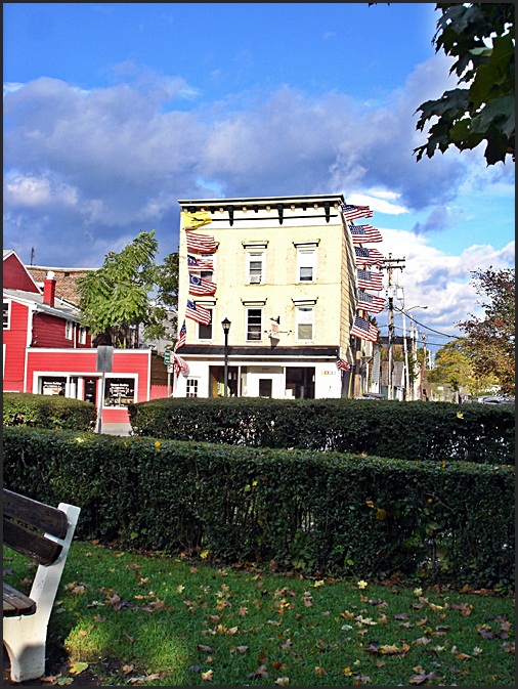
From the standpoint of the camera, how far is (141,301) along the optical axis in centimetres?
4066

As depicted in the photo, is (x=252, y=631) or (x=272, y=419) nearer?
(x=252, y=631)

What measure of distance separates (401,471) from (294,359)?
28856mm

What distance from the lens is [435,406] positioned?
12.7 meters

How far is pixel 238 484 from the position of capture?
6.43 metres

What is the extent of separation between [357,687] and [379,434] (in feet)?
29.7

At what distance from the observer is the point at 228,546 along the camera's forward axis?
21.2 ft

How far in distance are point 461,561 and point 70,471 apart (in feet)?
14.2

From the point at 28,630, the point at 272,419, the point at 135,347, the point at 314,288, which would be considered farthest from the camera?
the point at 135,347

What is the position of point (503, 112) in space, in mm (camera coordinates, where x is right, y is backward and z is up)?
(1183, -3072, 1126)

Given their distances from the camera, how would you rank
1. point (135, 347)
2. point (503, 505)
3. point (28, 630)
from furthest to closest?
point (135, 347) → point (503, 505) → point (28, 630)

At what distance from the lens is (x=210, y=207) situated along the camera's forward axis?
36.9m

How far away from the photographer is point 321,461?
20.3ft

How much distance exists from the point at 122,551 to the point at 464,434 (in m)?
7.59

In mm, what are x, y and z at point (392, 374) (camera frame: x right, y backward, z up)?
(8859, -42062, -1969)

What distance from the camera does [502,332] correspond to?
2006 cm

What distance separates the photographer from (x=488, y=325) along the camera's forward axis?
2045 cm

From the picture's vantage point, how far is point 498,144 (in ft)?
11.8

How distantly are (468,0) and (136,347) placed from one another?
4401cm

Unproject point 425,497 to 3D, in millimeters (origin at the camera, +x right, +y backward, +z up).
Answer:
(1562, -5957, -1433)

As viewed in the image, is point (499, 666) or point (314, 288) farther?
point (314, 288)

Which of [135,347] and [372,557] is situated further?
[135,347]

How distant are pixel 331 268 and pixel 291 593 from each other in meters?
30.1
